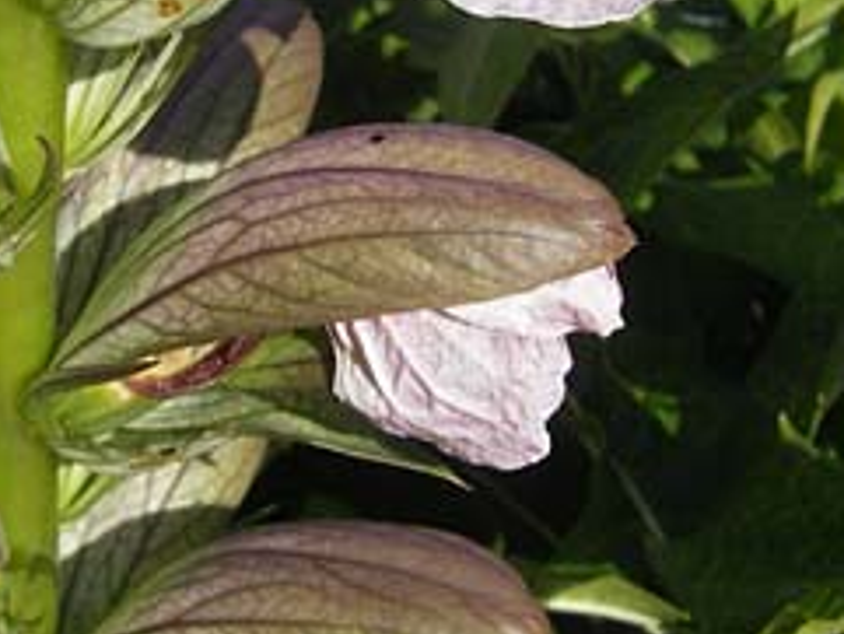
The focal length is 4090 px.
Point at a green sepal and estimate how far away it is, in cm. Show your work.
Position in the image: (222, 408)
Edge pixels: (33, 418), (446, 467)
Size in the image = sqrt((446 - 33)^2 + (467 - 418)^2) = 416 px
Actual size ≈ 3.2 cm
Depth = focal length * actual size / size in the image = 4090 * 3.2 / 416 = 31.5 cm
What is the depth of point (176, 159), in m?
0.339
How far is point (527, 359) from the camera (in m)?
0.301
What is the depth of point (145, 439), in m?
0.315
